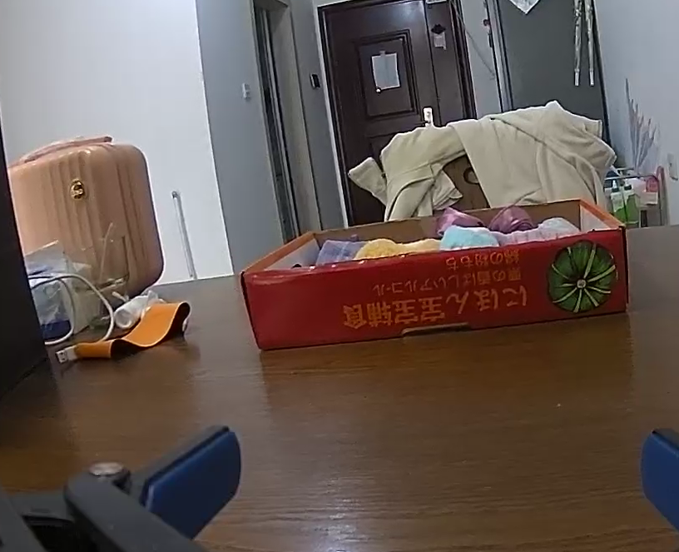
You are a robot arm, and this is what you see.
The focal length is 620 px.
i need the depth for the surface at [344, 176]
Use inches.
198.0
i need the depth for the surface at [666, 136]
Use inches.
73.1
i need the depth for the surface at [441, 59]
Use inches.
184.0
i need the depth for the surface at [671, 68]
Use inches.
65.3
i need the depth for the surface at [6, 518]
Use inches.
2.8
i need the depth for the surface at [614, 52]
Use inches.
97.8
